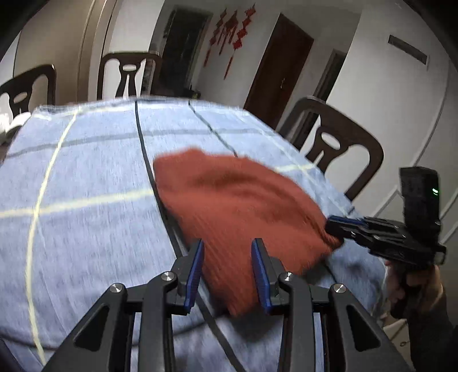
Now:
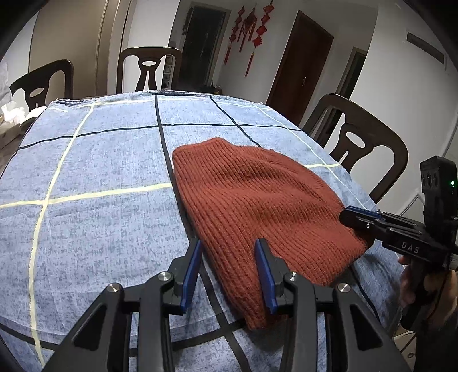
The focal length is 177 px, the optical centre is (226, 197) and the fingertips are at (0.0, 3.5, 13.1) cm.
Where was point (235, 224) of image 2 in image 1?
[216, 227]
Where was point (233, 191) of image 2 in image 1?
[210, 196]
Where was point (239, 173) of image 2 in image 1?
[215, 179]
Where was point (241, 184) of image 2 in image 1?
[217, 189]
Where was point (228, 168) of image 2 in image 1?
[205, 175]
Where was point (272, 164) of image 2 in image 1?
[246, 170]
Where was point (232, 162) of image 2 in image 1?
[208, 169]
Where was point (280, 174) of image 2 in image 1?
[254, 179]
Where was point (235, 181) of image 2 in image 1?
[211, 187]
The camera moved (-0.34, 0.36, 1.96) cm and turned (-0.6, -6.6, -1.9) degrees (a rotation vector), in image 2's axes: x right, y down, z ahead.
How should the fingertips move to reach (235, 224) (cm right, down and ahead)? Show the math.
Same point in image 1: (216, 227)
Lens distortion: small
Corrected for the turn = (216, 227) rotated by (0.6, 6.6, 1.9) degrees = (235, 225)
Shift in y = 225 - 224 = 1 px, too small to triangulate
Estimated depth ~ 13.8 cm
Right of the camera = (x - centre x) * depth / focal length = (235 - 226) * 13.8 / 177 = 0.7 cm
Down from the camera = (y - centre y) * depth / focal length = (224 - 197) * 13.8 / 177 = 2.1 cm
Offset = (right, down, depth) - fingertips = (0.7, 2.1, 13.8) - (0.0, 3.5, 13.1) = (0.7, -1.4, 0.7) cm
If I closed now, would that point be between the fingertips? maybe
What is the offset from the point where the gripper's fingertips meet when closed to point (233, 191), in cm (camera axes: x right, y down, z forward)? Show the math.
Same point in image 1: (210, 196)
Lens distortion: small
Corrected for the turn = (210, 196) rotated by (0.6, 6.6, 1.9) degrees = (231, 194)
Shift in y = 194 - 191 = 3 px, too small to triangulate
Estimated depth ~ 16.9 cm
Right of the camera = (x - centre x) * depth / focal length = (233 - 226) * 16.9 / 177 = 0.7 cm
Down from the camera = (y - centre y) * depth / focal length = (191 - 197) * 16.9 / 177 = -0.6 cm
Offset = (right, down, depth) - fingertips = (0.7, -0.6, 16.9) - (0.0, 3.5, 13.1) = (0.7, -4.1, 3.8) cm
If I closed now, would that point be between the fingertips? no
